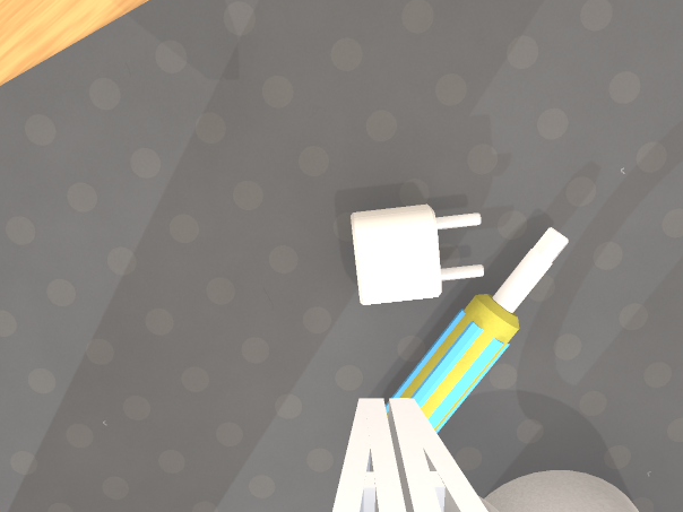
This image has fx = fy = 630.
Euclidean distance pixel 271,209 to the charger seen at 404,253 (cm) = 5
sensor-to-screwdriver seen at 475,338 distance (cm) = 22
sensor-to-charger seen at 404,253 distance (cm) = 21
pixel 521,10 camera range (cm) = 22
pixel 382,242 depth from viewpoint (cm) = 21
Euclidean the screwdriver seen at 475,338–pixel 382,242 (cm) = 5
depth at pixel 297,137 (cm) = 23
